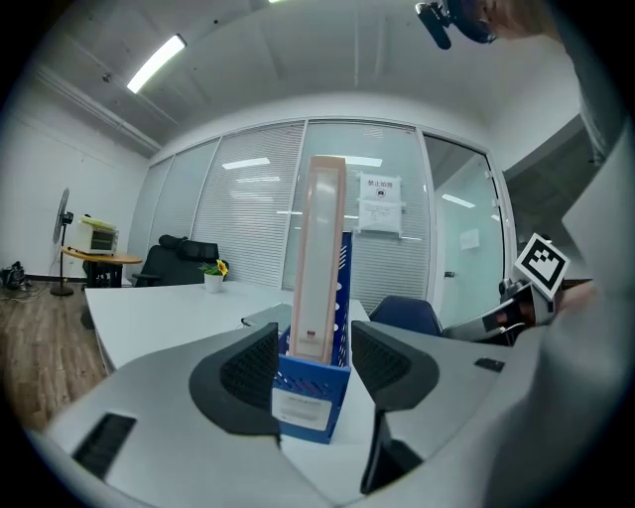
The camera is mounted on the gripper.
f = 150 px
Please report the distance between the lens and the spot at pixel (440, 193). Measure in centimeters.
The spot at pixel (440, 193) sits about 155.3 centimeters away.

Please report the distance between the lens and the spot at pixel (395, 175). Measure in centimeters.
The spot at pixel (395, 175) sits about 105.2 centimeters away.

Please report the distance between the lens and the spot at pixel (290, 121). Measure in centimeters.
The spot at pixel (290, 121) sits about 125.3 centimeters away.

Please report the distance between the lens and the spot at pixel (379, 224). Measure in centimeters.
The spot at pixel (379, 224) sits about 102.4 centimeters away.

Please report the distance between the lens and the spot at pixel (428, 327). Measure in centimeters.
The spot at pixel (428, 327) sits about 65.7 centimeters away.

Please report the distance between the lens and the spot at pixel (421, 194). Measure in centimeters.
The spot at pixel (421, 194) sits about 100.3 centimeters away.

